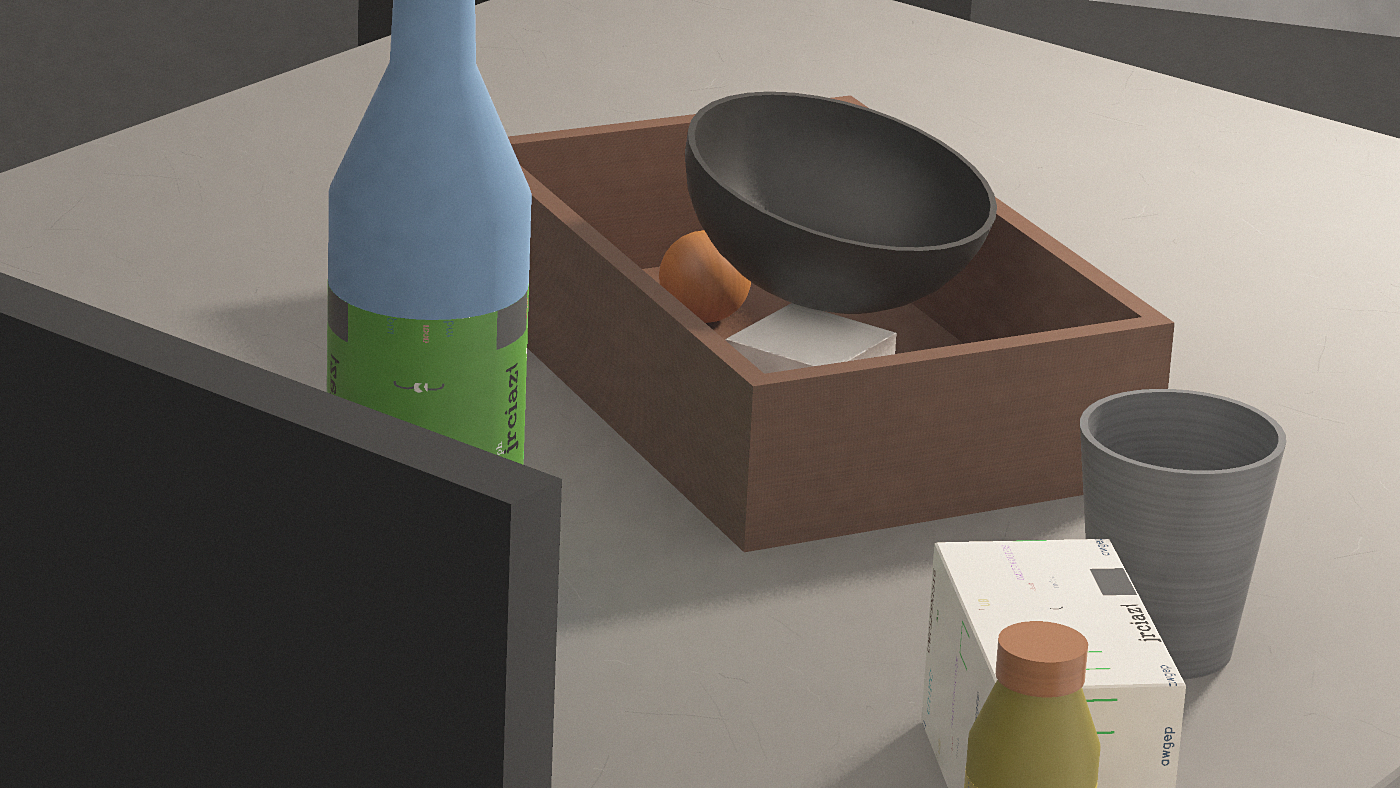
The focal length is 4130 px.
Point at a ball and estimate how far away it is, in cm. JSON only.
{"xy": [702, 278], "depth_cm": 189.3}
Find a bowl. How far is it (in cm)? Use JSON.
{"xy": [834, 194], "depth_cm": 186.7}
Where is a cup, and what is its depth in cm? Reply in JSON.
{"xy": [1182, 508], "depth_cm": 157.6}
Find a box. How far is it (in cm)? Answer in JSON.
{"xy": [1077, 598], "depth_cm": 150.6}
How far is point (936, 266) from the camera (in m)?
1.77
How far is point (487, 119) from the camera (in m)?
1.53
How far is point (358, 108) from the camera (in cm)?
217.2
